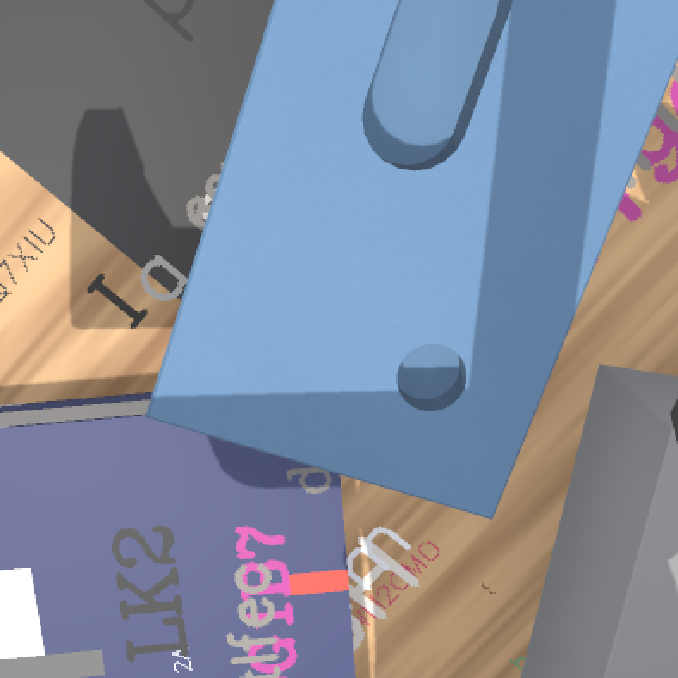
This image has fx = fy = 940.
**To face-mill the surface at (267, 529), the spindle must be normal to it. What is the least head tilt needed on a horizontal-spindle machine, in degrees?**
approximately 90 degrees

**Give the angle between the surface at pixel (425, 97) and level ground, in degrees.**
approximately 0 degrees

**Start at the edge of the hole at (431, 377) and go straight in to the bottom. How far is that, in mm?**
approximately 6 mm

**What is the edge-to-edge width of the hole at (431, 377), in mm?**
approximately 11 mm

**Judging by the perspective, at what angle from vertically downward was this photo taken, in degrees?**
approximately 16 degrees

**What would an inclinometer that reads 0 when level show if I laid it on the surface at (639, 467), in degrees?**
approximately 90 degrees

